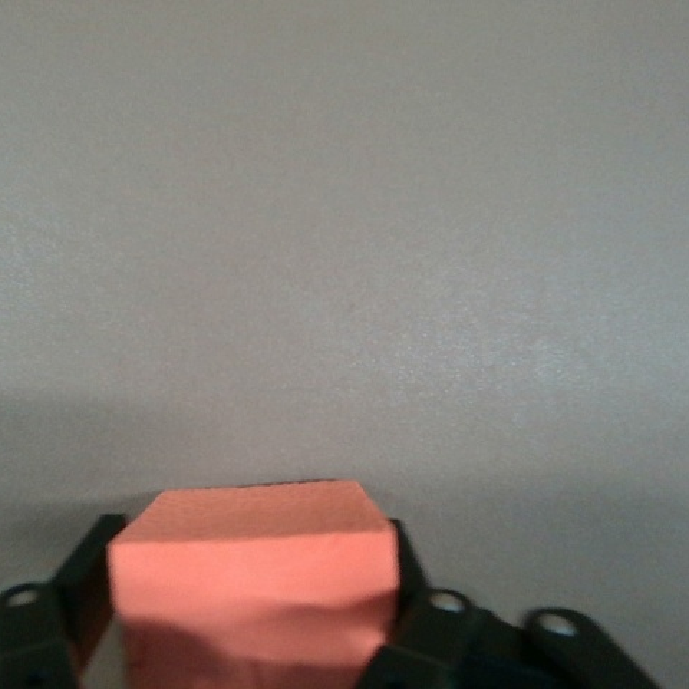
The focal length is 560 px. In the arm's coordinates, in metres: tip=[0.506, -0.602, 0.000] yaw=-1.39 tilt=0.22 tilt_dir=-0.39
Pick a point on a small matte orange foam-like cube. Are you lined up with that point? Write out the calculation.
Small matte orange foam-like cube: pixel (254, 587)
Going straight down, the gripper lands at: (250, 561)
Offset right in the picture ≈ -0.002 m
Offset up in the picture ≈ 0.009 m, after correcting for the viewing angle (in raw pixels, the point is below the landing spot)
Picture right, in the arm's axes = (cos(yaw), sin(yaw)) = (cos(-1.39), sin(-1.39)) = (0.180, -0.984)
Picture up, in the arm's axes = (-sin(yaw), cos(yaw)) = (0.984, 0.180)
Move = offset right × picture right + offset up × picture up = -0.002 × (0.180, -0.984) + 0.009 × (0.984, 0.180) = (0.008, 0.004) m
Target = tip + move = (0.506, -0.602) + (0.008, 0.004) = (0.514, -0.598) m
Length of the move = √(0.008² + 0.004²) = 0.009 m
Lined up (within 0.02 m)? 0.009 < 0.02, so yes
